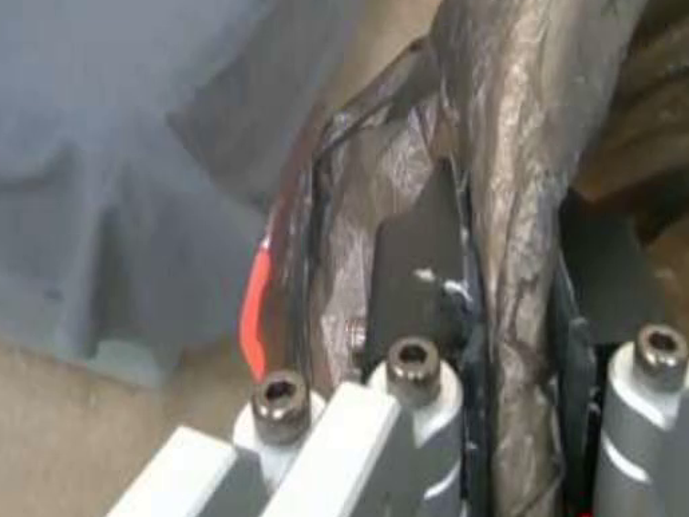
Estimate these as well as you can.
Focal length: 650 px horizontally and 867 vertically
I need to know which is nearer the camera, the spot at pixel (419, 15) or the spot at pixel (26, 466).

the spot at pixel (26, 466)

Looking at this photo, is the spot at pixel (420, 438) or the spot at pixel (16, 68) farther from where the picture was taken?

the spot at pixel (16, 68)

What distance is the spot at pixel (6, 265) from the camera at? No need to be exact.

0.48 m

